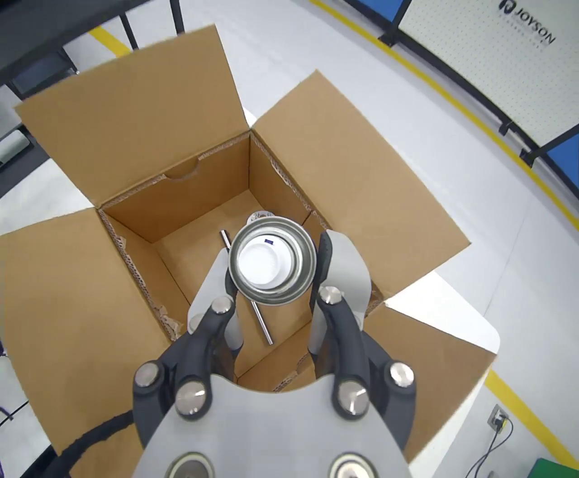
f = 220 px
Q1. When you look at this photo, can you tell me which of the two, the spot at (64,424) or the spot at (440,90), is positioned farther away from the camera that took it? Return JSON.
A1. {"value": "spot at (440,90)"}

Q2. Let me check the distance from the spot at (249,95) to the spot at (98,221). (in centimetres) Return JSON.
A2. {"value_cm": 136.9}

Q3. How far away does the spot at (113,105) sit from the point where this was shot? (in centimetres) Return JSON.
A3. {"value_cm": 21.9}

